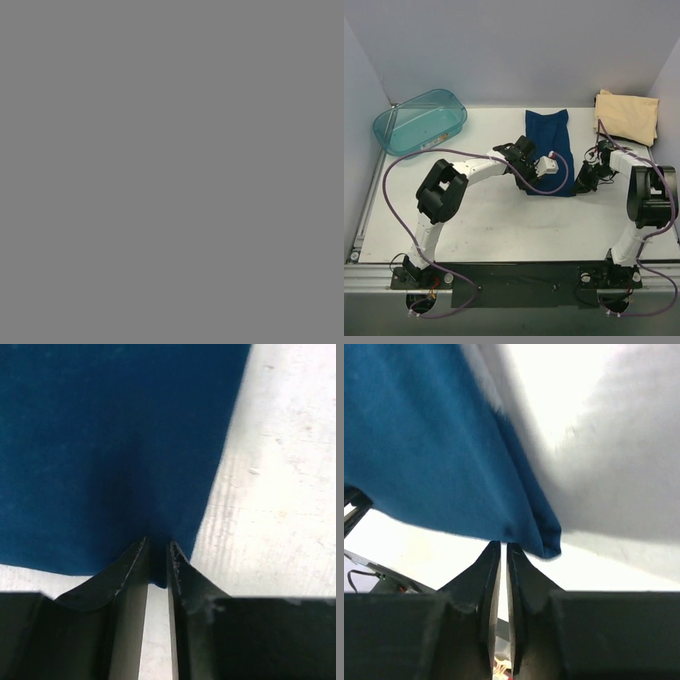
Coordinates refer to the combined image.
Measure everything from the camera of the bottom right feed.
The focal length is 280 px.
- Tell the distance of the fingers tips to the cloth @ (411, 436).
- 72 millimeters
